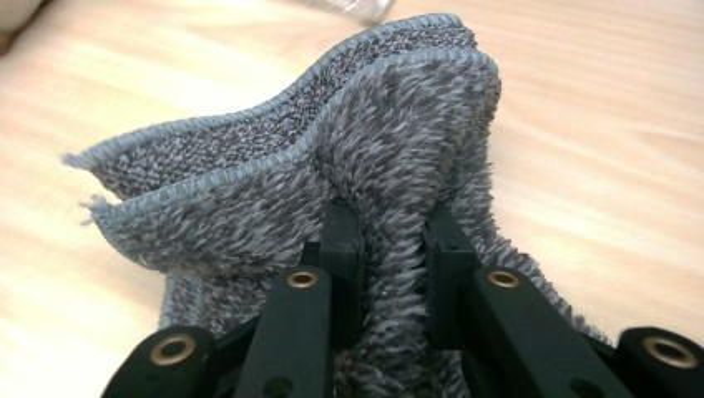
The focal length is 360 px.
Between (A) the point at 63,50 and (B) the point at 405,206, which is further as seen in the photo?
(A) the point at 63,50

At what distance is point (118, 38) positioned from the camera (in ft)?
0.660

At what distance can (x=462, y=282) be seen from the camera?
0.074 m

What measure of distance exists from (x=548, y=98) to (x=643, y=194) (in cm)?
6.2

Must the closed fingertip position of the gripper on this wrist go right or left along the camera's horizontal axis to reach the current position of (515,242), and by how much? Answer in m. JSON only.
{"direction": "right", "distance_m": 0.057}

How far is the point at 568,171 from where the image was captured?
6.33 inches

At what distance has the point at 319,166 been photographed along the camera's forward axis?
4.31 inches

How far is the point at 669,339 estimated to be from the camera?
5.7 cm

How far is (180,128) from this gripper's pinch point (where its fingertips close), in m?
0.082

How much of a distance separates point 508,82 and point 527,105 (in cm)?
1.7

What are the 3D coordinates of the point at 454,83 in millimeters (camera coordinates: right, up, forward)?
(27, 30, 95)

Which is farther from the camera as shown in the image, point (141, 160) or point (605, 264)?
point (605, 264)

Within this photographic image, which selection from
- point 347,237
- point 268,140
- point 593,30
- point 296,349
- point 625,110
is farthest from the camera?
point 593,30

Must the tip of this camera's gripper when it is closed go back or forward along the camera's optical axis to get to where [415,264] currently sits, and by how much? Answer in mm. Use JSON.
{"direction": "back", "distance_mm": 29}

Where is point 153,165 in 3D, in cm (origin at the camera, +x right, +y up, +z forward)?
(-6.6, 1.1, 12.0)

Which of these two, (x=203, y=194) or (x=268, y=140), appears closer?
(x=203, y=194)

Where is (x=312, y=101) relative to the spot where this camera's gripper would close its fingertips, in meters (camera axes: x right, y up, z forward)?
(-0.024, 0.044, 0.026)

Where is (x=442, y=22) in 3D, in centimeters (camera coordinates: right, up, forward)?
(3.5, 6.8, 13.8)

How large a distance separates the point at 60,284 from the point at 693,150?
27.6cm

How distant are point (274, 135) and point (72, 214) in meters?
0.094

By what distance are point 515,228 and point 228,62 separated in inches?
6.48

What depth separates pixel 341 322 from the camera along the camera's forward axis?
7.7 centimetres

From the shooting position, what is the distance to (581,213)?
15.1cm

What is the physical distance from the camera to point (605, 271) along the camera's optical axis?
0.456 feet

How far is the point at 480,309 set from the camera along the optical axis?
0.065 m

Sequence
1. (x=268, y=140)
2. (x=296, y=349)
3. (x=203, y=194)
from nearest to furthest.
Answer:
1. (x=296, y=349)
2. (x=203, y=194)
3. (x=268, y=140)

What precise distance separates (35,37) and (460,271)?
0.851 feet
